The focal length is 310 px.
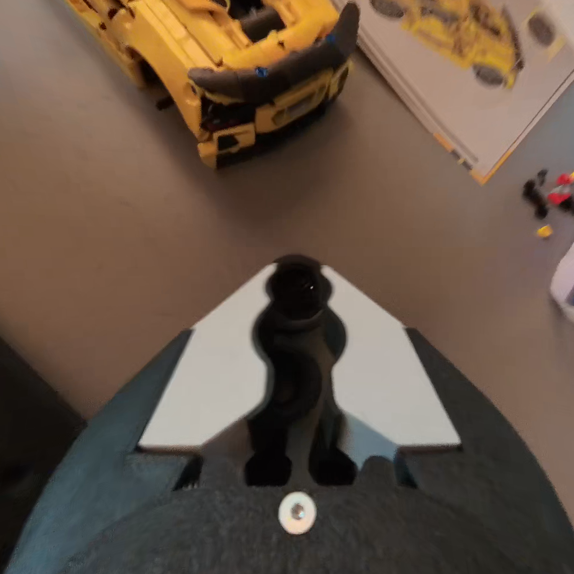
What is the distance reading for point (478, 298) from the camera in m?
0.214

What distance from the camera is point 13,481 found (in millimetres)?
127

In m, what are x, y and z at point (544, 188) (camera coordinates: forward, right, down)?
(0.250, 0.216, -0.082)

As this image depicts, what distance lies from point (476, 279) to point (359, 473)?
20.8 cm

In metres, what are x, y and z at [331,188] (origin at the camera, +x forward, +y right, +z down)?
(0.212, 0.031, -0.067)

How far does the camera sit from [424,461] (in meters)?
0.058

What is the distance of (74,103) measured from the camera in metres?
0.194

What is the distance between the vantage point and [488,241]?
22.7 centimetres

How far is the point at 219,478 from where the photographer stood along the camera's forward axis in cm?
5.6

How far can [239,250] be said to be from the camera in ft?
0.624

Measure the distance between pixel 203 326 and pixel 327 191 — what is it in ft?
0.486

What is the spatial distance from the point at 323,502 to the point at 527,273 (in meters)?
0.256

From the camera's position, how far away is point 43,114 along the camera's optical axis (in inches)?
7.42

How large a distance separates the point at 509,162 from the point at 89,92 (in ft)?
1.004

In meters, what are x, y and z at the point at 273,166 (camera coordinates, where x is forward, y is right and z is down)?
(0.208, -0.008, -0.079)

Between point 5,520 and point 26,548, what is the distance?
0.111m

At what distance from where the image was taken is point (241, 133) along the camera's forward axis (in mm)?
177

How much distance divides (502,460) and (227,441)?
0.055 metres
